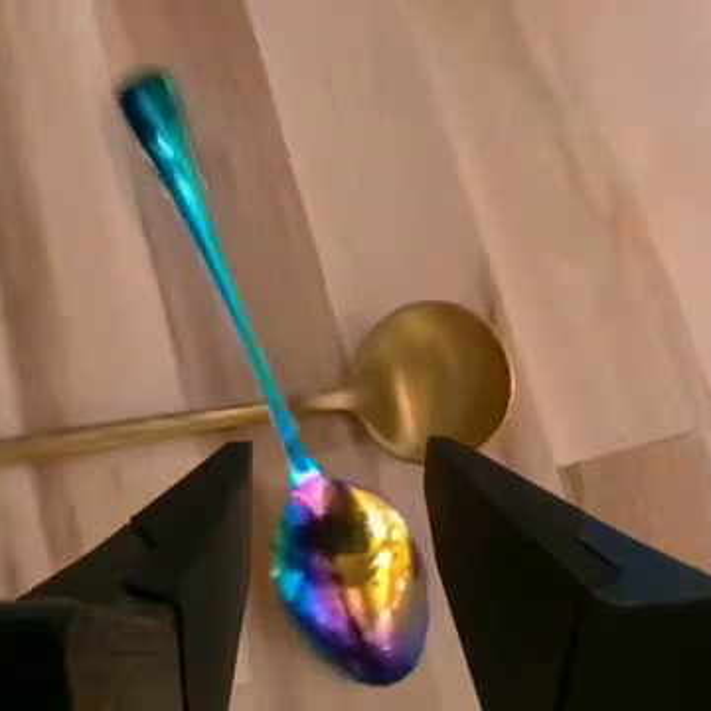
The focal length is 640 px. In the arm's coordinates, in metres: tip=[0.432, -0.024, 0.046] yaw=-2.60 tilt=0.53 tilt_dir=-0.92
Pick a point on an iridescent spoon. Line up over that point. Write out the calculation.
Iridescent spoon: at (316, 534)
Where the gripper would land: (335, 466)
Offset right in the picture ≈ -0.004 m
Offset up in the picture ≈ -0.015 m
Picture right, in the arm's axes = (cos(yaw), sin(yaw)) = (cos(-2.60), sin(-2.60)) = (-0.857, -0.516)
Picture up, in the arm's axes = (-sin(yaw), cos(yaw)) = (0.516, -0.857)
Move = offset right × picture right + offset up × picture up = -0.004 × (-0.857, -0.516) + (-0.015) × (0.516, -0.857) = (-0.004, 0.015) m
Goal = tip + move = (0.432, -0.024) + (-0.004, 0.015) = (0.428, -0.009) m
Length of the move = √((-0.004)² + 0.015²) = 0.016 m
Lined up before moving (within 0.02 m)? 0.016 < 0.02, so yes
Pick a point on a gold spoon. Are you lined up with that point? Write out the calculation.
Gold spoon: at (429, 380)
Where the gripper would land: (335, 466)
Offset right in the picture ≈ 0.023 m
Offset up in the picture ≈ 0.020 m
Picture right, in the arm's axes = (cos(yaw), sin(yaw)) = (cos(-2.60), sin(-2.60)) = (-0.857, -0.516)
Picture up, in the arm's axes = (-sin(yaw), cos(yaw)) = (0.516, -0.857)
Move = offset right × picture right + offset up × picture up = 0.023 × (-0.857, -0.516) + 0.020 × (0.516, -0.857) = (-0.009, -0.029) m
Goal = tip + move = (0.432, -0.024) + (-0.009, -0.029) = (0.423, -0.053) m
Length of the move = √((-0.009)² + (-0.029)²) = 0.030 m
Lined up (within 0.02 m)? 0.030 ≥ 0.02, so no
